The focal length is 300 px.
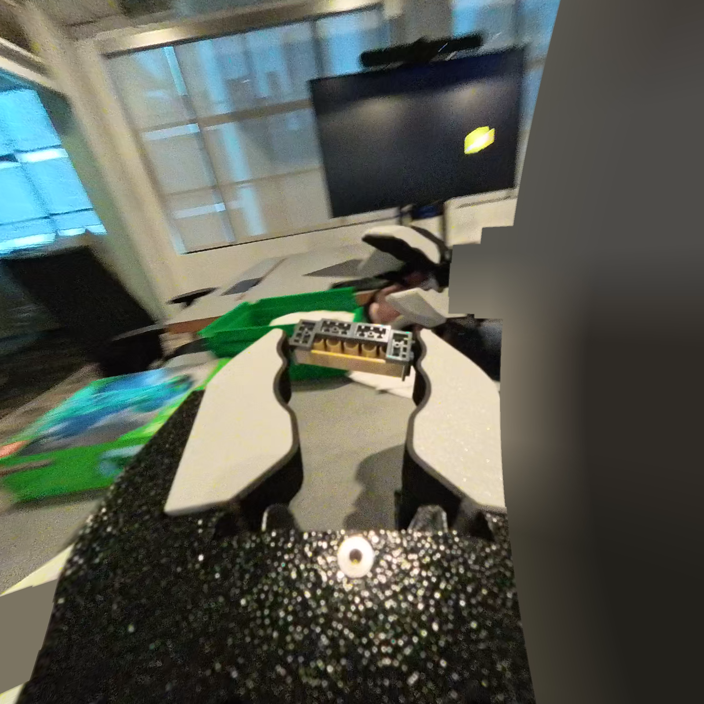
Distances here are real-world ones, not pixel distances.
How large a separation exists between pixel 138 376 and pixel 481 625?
2.233ft

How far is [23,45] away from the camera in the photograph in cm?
259.3

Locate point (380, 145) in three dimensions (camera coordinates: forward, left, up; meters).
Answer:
(2.422, -0.230, 1.697)

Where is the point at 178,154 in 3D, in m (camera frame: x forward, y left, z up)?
(3.553, 2.084, 2.375)

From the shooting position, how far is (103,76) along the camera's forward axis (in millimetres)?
3135

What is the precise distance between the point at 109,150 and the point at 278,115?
1.910 meters

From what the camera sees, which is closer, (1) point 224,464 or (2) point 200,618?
(2) point 200,618

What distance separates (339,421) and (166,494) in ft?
1.389

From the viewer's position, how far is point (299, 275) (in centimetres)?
122.2

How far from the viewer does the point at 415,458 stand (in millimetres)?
71

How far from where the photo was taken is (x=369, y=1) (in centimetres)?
299.4

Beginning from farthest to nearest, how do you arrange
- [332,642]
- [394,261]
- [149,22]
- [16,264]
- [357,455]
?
[149,22] → [16,264] → [357,455] → [394,261] → [332,642]

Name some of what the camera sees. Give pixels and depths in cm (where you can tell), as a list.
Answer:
- green lego box (87,430): 42.2 cm
- grey table (350,426): 45.9 cm
- green bin (263,323)
- dark screen (415,133): 240.3 cm

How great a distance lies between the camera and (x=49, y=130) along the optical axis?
333.3 cm

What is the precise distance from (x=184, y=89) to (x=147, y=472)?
4.772 m

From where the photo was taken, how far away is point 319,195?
12.573 feet

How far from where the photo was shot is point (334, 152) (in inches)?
95.47

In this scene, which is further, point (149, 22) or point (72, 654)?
point (149, 22)
